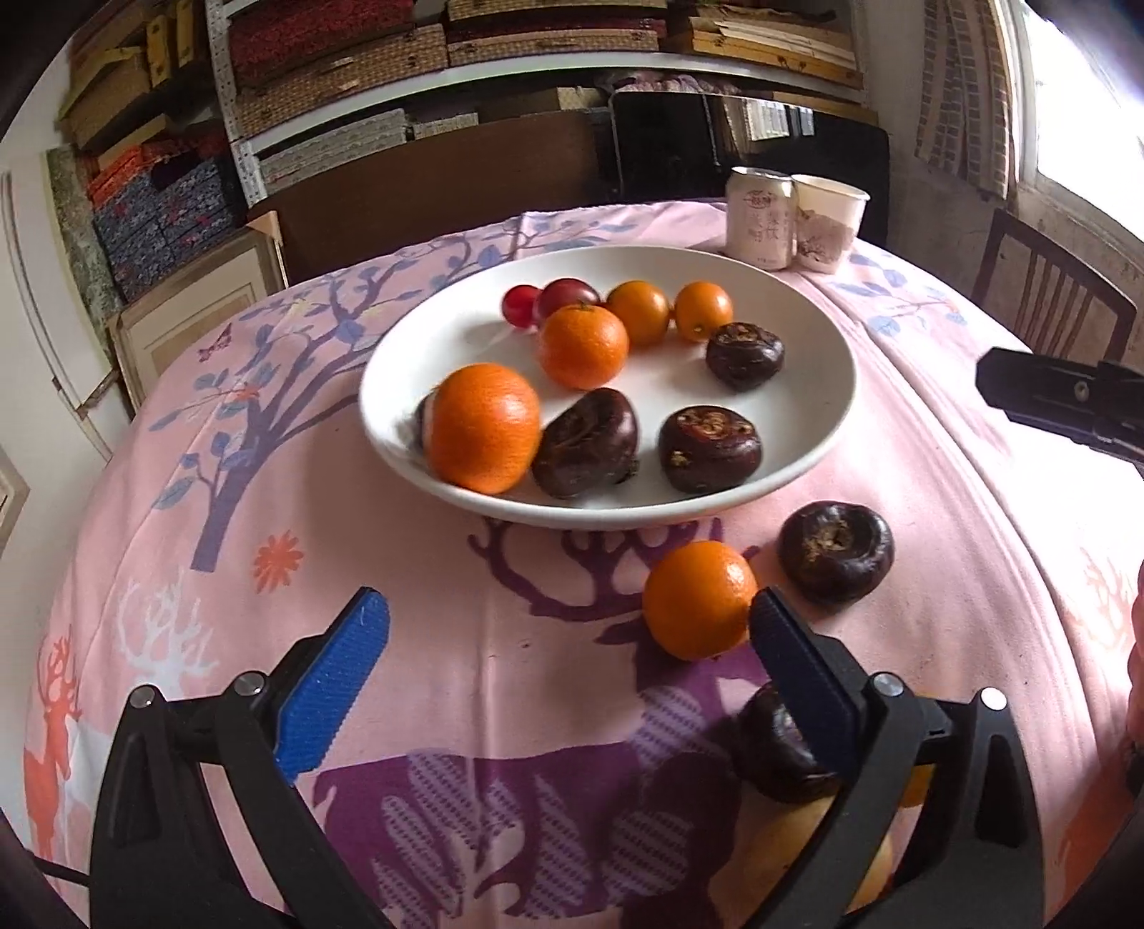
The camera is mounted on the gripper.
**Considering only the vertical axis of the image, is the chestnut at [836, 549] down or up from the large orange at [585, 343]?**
Down

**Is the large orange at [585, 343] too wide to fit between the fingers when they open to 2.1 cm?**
Yes

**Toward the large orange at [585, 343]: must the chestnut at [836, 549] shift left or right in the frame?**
Left

